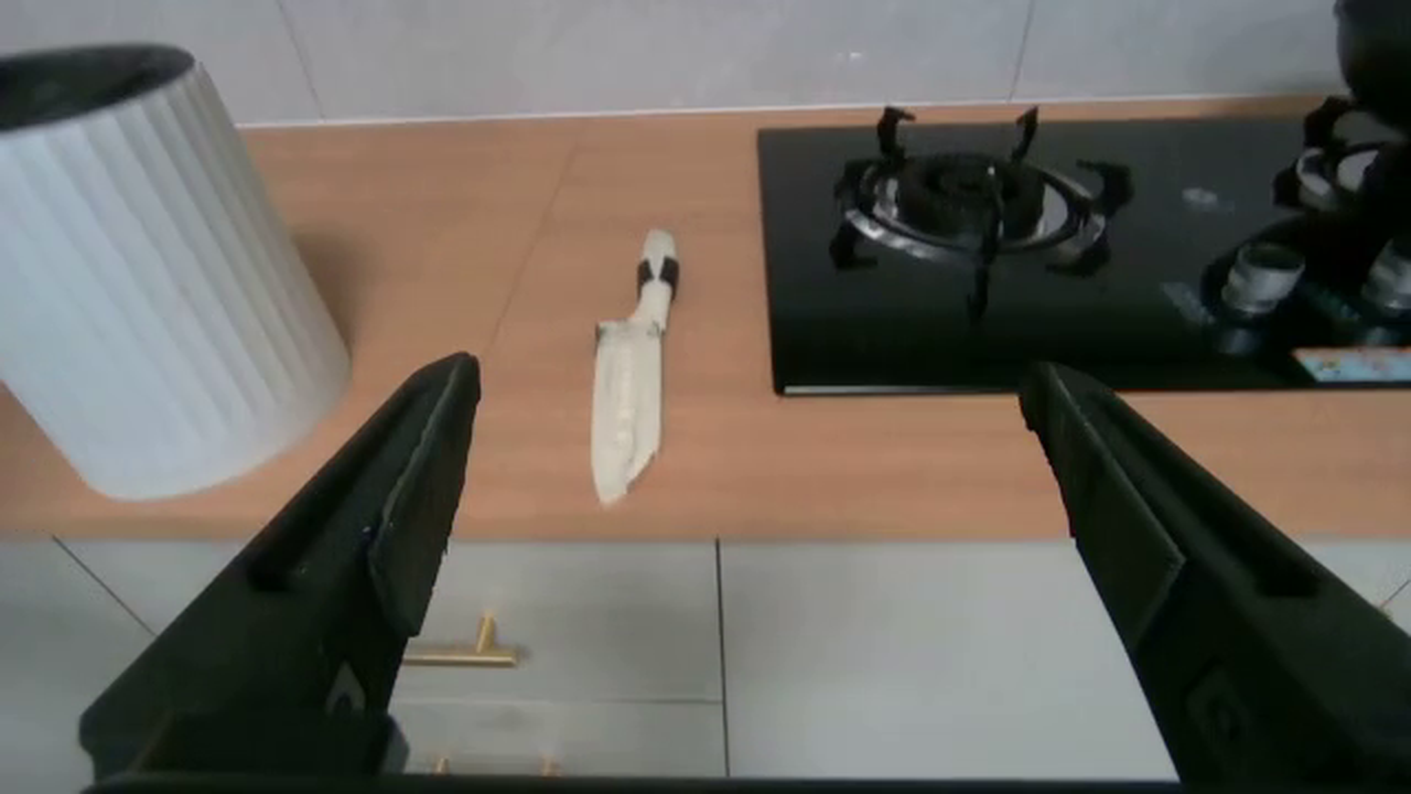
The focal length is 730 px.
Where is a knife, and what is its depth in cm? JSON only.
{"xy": [633, 395], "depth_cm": 41.8}
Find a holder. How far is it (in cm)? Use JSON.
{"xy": [144, 263], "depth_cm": 34.2}
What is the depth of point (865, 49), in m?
0.797
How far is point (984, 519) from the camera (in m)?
0.366
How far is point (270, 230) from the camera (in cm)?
40.6
